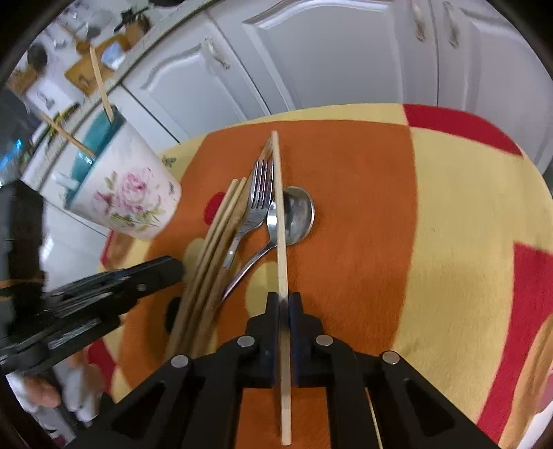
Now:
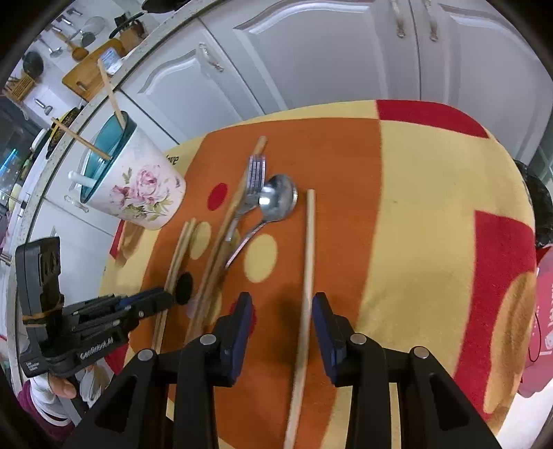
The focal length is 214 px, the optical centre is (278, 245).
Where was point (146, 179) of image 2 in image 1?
[133, 184]
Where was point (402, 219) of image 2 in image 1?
[441, 252]
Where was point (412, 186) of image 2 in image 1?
[452, 211]
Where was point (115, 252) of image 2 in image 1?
[105, 260]
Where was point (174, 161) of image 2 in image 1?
[170, 163]
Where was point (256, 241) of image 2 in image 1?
[260, 269]
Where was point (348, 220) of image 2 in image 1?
[378, 251]
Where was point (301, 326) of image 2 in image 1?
hidden
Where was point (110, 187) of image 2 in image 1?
[92, 193]
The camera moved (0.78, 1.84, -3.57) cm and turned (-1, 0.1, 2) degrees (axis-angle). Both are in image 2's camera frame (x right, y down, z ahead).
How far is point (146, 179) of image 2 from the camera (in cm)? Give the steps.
Same point in image 1: (133, 184)
Lens distortion: too large to triangulate
Depth by eye ≈ 19.9 cm
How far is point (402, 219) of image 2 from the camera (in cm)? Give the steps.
Same point in image 1: (441, 252)
Lens distortion: too large to triangulate
Depth by eye ≈ 14.0 cm
